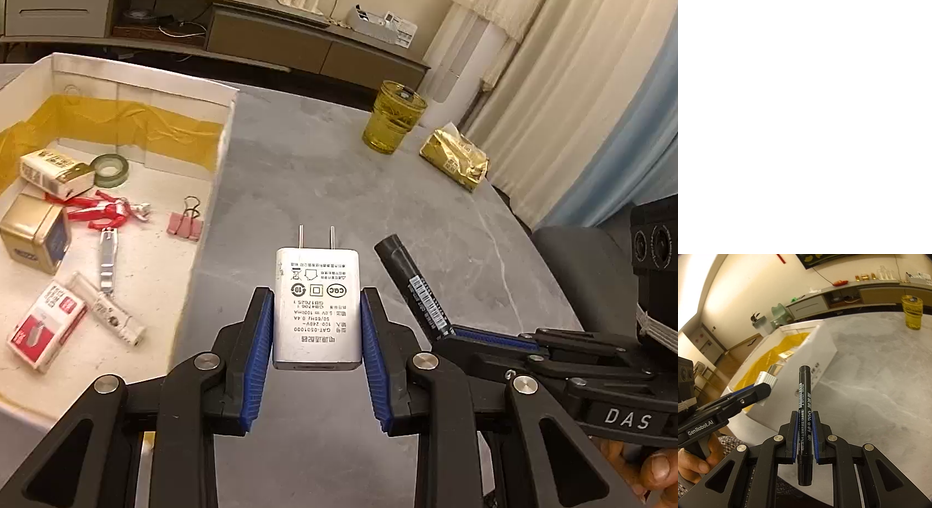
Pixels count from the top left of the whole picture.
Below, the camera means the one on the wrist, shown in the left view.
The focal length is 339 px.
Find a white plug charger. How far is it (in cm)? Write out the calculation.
Location: (318, 310)
Edge pixels: (274, 297), (359, 298)
Apparent span = sqrt((359 - 274)^2 + (298 - 297)^2) = 85 px
Real span: about 3.0 cm
Depth = focal length * real span / apparent span = 339 * 3.0 / 85 = 12.0 cm
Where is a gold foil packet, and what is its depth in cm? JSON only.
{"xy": [456, 156], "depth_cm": 61.4}
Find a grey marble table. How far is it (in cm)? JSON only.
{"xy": [315, 177], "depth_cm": 46.5}
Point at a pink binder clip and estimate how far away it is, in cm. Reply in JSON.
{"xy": [185, 221], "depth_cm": 31.3}
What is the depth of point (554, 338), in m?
0.14
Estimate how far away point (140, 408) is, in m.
0.06
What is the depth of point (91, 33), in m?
1.15
